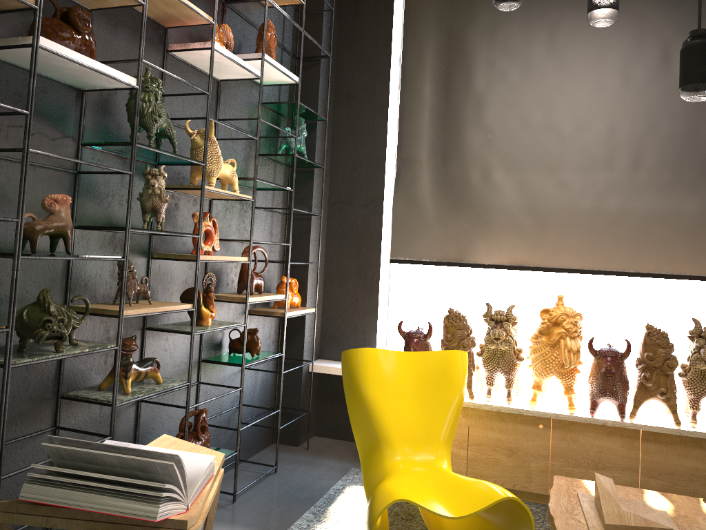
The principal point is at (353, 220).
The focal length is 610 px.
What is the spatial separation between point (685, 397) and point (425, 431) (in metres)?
1.65

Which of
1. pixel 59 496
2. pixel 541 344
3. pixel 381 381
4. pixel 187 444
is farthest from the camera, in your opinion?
pixel 541 344

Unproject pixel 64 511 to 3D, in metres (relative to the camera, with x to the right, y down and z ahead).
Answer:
(-0.79, 0.79, 1.66)

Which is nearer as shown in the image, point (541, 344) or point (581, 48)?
point (541, 344)

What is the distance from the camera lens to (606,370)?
10.7 ft

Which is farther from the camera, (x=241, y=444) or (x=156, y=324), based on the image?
(x=241, y=444)

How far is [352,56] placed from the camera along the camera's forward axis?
15.2 feet

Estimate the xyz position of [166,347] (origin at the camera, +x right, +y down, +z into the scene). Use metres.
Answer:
(-0.94, 0.64, 3.06)

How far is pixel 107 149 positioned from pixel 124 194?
0.79 feet

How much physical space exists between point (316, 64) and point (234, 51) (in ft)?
3.01

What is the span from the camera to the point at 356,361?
116 inches

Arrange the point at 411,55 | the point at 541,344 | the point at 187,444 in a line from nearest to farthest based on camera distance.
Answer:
the point at 187,444
the point at 541,344
the point at 411,55

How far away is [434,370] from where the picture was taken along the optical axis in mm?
3025

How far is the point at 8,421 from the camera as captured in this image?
7.20 ft

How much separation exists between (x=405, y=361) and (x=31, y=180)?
6.10ft

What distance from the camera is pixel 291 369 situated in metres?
3.86

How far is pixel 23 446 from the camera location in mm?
2260

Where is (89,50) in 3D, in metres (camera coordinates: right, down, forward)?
(-0.97, -0.63, 2.24)

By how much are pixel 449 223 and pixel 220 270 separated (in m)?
1.67

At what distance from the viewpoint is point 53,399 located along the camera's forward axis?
239cm

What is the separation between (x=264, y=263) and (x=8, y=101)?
2.11m

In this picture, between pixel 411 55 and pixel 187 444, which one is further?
pixel 411 55

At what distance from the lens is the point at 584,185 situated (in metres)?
4.02
